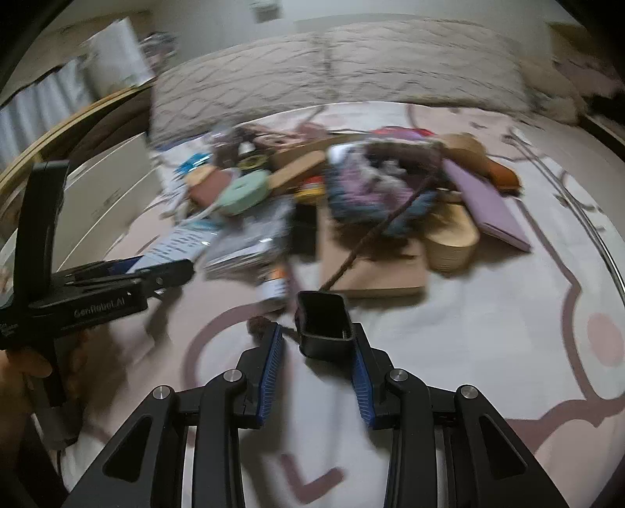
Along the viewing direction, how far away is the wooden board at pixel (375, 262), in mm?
Approximately 135 millimeters.

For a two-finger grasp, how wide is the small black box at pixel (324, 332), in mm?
Approximately 25 millimeters.

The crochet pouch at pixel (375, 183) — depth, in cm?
Approximately 12.7 centimeters.

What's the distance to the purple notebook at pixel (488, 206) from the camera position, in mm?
Approximately 135 millimeters.

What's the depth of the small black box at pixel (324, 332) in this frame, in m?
Approximately 0.104 meters.

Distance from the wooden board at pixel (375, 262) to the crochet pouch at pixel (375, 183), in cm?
Approximately 4.5 centimeters.

